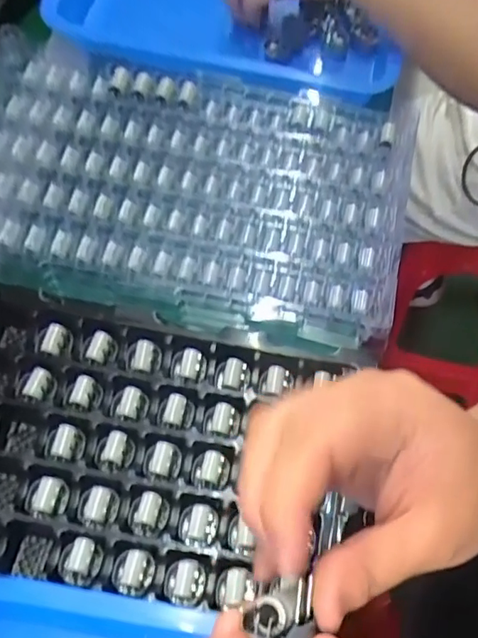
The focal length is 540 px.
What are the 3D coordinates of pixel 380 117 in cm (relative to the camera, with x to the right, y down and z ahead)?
(13.0, -16.6, 53.7)

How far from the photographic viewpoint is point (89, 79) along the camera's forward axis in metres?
0.569

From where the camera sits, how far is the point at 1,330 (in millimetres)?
450

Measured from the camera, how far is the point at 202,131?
1.799ft

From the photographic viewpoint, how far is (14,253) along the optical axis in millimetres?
466

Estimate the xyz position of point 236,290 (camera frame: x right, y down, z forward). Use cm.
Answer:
(0.1, -1.4, 44.7)

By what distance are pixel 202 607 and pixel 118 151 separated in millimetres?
377

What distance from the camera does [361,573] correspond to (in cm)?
17.1

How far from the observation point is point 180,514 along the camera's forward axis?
0.343 meters

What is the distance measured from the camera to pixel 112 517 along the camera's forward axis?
0.352m

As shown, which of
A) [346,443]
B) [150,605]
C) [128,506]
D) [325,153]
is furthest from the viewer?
[325,153]

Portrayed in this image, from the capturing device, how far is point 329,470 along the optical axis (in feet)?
0.546

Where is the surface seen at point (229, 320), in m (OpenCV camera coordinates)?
(-0.005, 0.007, 0.440)

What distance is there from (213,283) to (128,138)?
0.171 m

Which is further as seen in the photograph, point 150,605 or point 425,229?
point 425,229

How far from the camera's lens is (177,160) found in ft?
1.688

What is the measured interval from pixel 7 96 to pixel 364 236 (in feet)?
1.077

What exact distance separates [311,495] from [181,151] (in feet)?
1.330

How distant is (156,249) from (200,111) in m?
0.150

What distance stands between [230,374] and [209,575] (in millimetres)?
143

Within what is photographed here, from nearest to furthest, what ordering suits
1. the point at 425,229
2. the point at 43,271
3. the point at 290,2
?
1. the point at 43,271
2. the point at 290,2
3. the point at 425,229

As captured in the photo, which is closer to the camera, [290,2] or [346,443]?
[346,443]

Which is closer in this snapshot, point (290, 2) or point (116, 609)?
point (116, 609)
